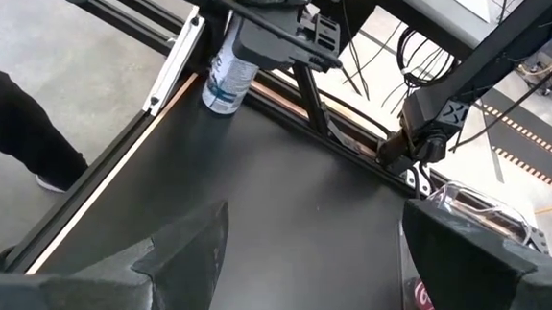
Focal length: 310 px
<question>Determine the distance from the spot at (470, 26) to the spot at (532, 146).
A) 112.0 inches B) 56.5 inches</question>
<answer>A</answer>
<question>The spot at (280, 284) or the spot at (470, 26): which one is farther away from the camera?
A) the spot at (470, 26) B) the spot at (280, 284)</question>
<answer>A</answer>
<question>how far is the spot at (516, 251) from the spot at (280, 284) in real life
A) 13.3 inches B) 6.9 inches C) 1.8 inches D) 3.5 inches</question>
<answer>A</answer>
<question>Is the spot at (132, 230) more than 6.3 inches from where the picture was taken?
A) No B) Yes</question>
<answer>B</answer>
<question>Distance from camera to the spot at (516, 251): does it exceed 4 inches?
A) No B) Yes</question>
<answer>A</answer>
<question>How far is the spot at (440, 308) from me, looking through this camera?
A) 8.0 inches B) 5.1 inches C) 12.5 inches D) 3.2 inches</question>
<answer>D</answer>
<question>Please compute the straight-line distance between the spot at (132, 230) and the spot at (460, 211).
A) 21.2 inches B) 37.9 inches</question>
<answer>A</answer>
